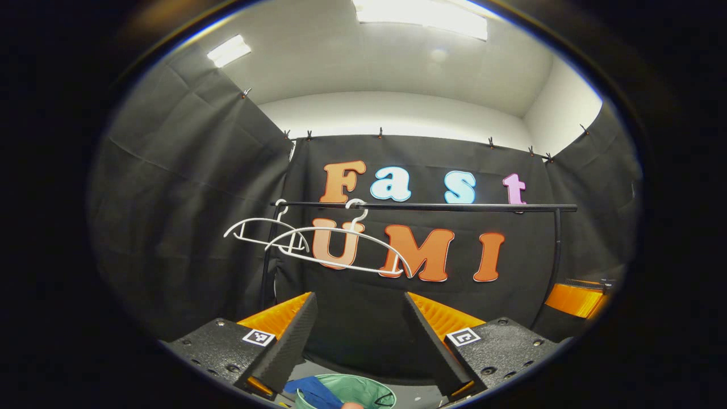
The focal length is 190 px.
So how far away from us is the point at (389, 82) in this picture? In centimeters, please. Round it. Return JSON. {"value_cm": 188}
The point at (305, 150) is further than the point at (430, 226) by how much? In centimeters, please. Round it. Return JSON. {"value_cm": 44}
I'm wondering how far the point at (485, 165) is from the point at (295, 174). In centimeters, please. Round it. Return JSON. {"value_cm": 124}
Checking: how far is the point at (295, 174) from my camera right now? In centimeters, please. Round it. Return JSON. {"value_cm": 121}
Please estimate how far the point at (502, 174) lies from the point at (389, 82). In centimeters, please. Round it. Return JSON. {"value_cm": 206}
What is the distance between the camera and the point at (502, 174)? In centimeters, please. Round it. Return JSON. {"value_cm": 79}
